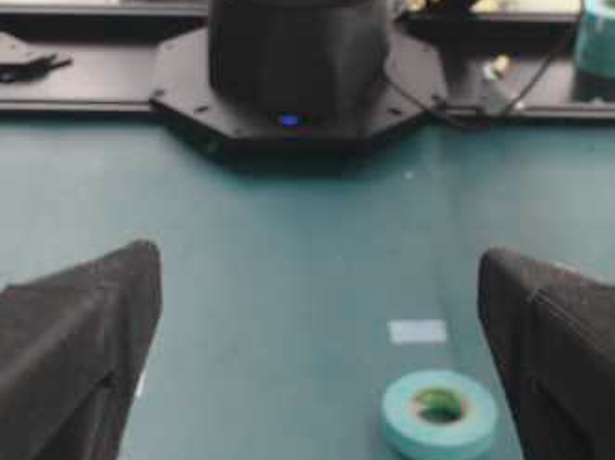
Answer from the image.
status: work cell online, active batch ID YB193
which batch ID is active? The active batch ID is YB193.
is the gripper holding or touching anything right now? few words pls Nothing, it's empty
What's the z-distance of the tape at column 439, row 416 from the camera? 548 mm
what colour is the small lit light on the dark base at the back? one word Blue
how far away is the point at column 47, row 269 from the camera in this shot 649 mm
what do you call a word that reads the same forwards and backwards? A word that reads the same both ways is called a palindrome.
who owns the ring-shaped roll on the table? I can't tell who owns it from a photo.
